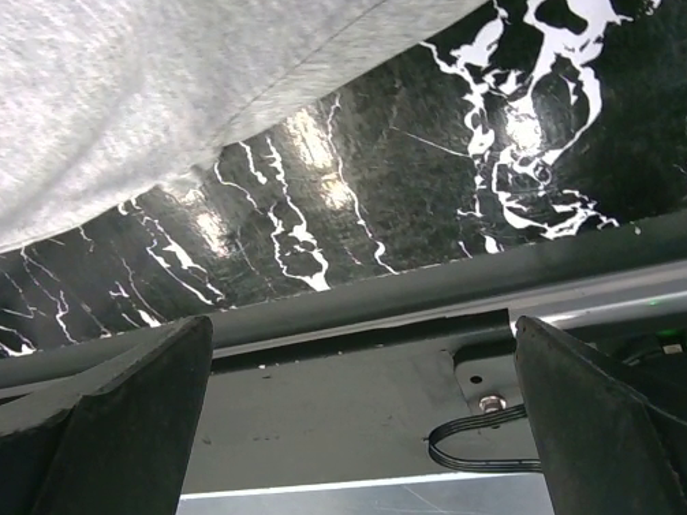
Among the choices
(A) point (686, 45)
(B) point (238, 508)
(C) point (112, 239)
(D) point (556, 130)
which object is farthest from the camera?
(B) point (238, 508)

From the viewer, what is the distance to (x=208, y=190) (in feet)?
0.781

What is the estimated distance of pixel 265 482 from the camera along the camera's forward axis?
0.385m

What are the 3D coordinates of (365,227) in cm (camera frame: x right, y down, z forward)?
(1.0, -1.3, 23.6)

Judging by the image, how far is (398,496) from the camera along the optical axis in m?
0.366

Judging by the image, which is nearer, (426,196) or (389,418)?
(426,196)

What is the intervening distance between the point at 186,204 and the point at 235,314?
0.071 m

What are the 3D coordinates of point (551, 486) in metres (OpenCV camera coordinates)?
(0.048, 0.053, 0.121)

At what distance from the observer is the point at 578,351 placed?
4.40 inches

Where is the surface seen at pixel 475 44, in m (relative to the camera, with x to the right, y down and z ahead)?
(0.045, -0.073, 0.180)

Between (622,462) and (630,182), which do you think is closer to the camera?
(622,462)

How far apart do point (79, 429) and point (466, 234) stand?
0.579 ft

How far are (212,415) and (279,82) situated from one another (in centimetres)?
22.9

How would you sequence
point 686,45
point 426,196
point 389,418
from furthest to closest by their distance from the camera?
1. point 389,418
2. point 426,196
3. point 686,45

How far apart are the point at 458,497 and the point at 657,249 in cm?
21.6

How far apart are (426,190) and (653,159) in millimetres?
86

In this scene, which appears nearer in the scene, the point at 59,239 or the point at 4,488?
the point at 4,488

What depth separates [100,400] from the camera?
91 mm

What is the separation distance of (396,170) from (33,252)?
197 mm

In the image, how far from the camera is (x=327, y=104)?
8.03 inches

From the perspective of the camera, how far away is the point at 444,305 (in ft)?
0.884

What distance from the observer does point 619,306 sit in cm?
24.0

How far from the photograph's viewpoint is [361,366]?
292mm
